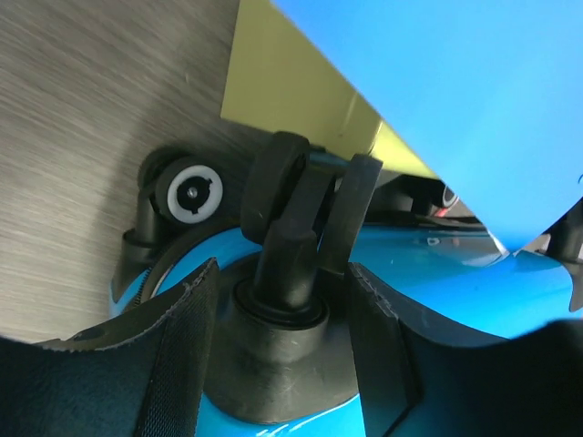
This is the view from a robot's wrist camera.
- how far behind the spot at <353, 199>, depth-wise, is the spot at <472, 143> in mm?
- 44 mm
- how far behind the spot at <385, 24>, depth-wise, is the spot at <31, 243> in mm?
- 140 mm
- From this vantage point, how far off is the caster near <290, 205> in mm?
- 147 mm
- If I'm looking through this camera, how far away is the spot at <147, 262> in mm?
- 263 mm
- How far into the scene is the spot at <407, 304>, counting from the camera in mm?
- 94 mm
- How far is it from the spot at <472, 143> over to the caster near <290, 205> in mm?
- 111 mm
